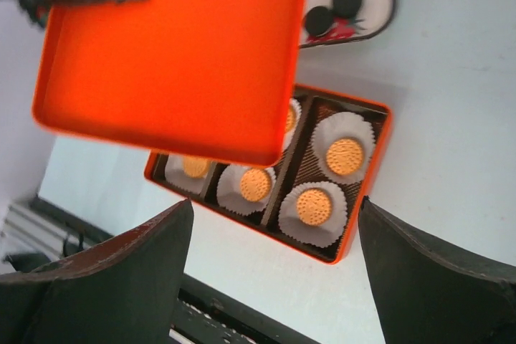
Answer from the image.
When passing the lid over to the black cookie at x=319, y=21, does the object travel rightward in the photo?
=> yes
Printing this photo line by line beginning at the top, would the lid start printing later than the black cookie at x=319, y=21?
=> yes
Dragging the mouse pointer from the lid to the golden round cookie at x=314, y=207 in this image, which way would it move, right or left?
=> right
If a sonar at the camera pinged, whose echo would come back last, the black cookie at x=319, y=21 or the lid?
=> the black cookie
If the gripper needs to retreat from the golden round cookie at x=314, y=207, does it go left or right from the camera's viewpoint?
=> left
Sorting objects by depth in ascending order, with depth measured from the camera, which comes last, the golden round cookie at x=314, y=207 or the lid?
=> the golden round cookie
